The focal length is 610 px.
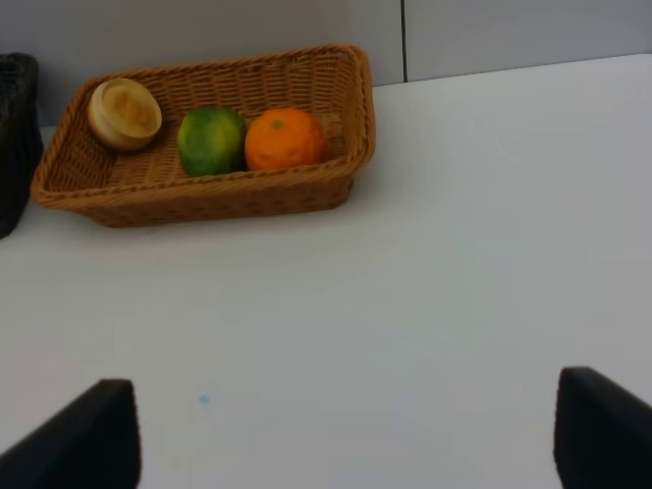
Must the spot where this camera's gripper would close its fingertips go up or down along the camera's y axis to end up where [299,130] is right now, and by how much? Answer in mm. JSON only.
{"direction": "up", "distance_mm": 132}

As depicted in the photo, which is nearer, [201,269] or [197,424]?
[197,424]

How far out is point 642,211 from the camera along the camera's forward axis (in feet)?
1.65

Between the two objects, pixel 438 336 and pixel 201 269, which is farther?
pixel 201 269

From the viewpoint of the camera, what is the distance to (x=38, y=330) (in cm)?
50.6

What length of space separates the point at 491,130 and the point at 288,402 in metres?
0.34

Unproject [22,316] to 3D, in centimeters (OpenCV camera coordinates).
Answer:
(-25.2, 5.7, 51.9)

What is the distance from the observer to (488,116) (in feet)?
2.02

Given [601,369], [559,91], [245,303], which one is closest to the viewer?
[601,369]

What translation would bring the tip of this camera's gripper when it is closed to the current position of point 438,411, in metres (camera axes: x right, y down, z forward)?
(0.071, 0.078, 0.290)

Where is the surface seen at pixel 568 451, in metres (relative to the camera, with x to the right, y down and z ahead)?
(0.048, 0.040, 0.121)

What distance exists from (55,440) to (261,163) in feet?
1.46

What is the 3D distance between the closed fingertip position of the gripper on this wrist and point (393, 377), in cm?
32.0

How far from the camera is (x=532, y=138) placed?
0.58m

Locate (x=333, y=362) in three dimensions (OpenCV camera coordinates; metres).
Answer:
(0.007, 0.083, 0.446)

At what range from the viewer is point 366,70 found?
1.912 feet

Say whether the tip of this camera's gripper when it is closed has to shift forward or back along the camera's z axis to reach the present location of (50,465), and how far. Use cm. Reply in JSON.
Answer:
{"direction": "back", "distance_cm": 2.6}

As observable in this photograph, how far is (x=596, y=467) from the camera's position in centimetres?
11.1

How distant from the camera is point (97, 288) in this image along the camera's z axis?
529 mm

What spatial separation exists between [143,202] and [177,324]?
0.10m

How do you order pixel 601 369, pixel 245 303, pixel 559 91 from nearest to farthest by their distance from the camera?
pixel 601 369, pixel 245 303, pixel 559 91

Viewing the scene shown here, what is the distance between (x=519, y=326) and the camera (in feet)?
1.46

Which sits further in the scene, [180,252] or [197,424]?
[180,252]

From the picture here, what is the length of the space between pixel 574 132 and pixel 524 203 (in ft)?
0.35

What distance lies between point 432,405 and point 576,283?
15.0 cm

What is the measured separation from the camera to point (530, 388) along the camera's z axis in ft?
1.35

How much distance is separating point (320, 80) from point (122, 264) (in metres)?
0.27
